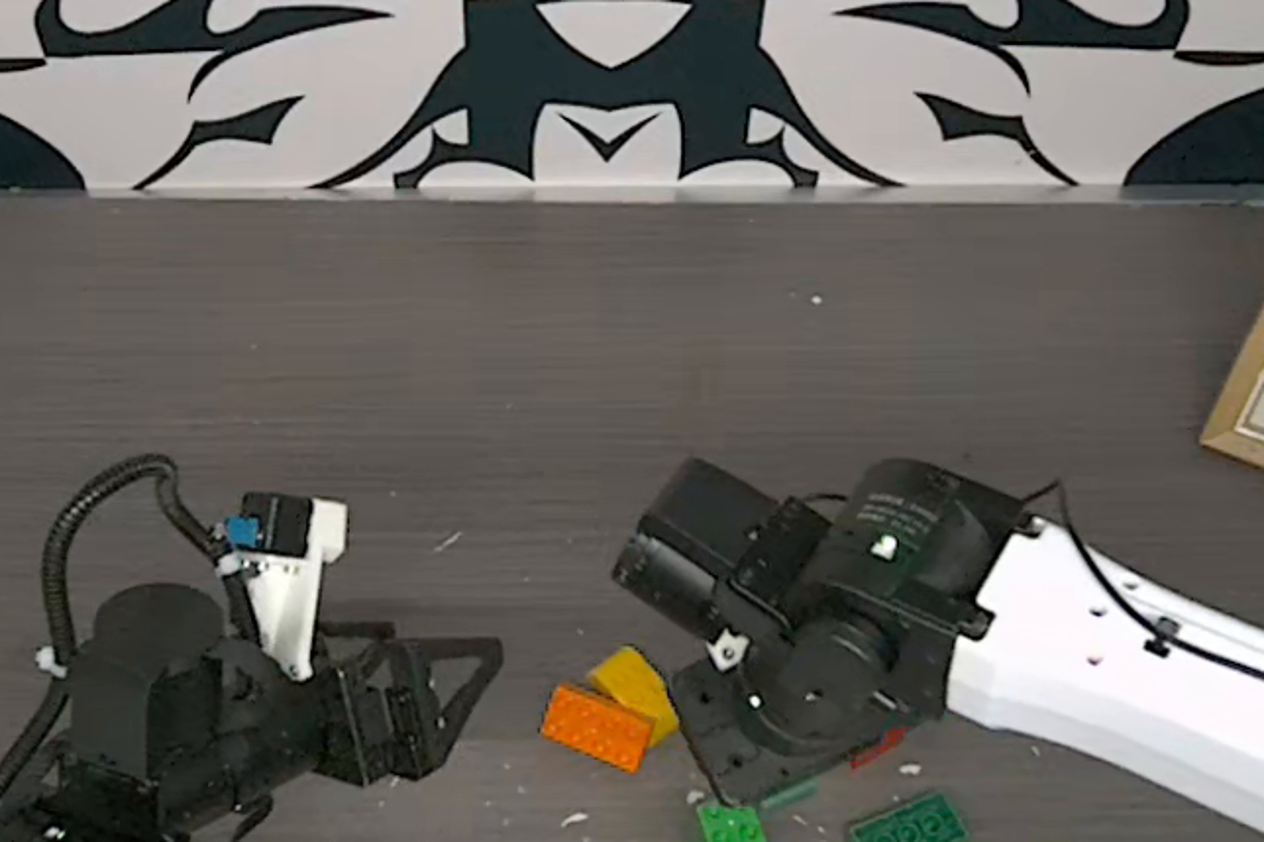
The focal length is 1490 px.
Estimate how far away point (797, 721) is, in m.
0.62
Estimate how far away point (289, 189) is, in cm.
125.6
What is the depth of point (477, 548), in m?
1.02
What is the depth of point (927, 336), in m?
1.18
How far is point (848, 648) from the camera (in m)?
0.52
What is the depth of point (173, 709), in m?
0.65
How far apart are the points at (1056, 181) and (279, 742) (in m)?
0.87
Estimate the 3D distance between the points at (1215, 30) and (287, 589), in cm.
84.5
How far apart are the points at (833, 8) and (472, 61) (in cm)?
28.0
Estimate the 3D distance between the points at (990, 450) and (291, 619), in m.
0.56
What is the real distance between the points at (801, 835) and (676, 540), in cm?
38.9
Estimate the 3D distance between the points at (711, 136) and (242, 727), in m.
0.70
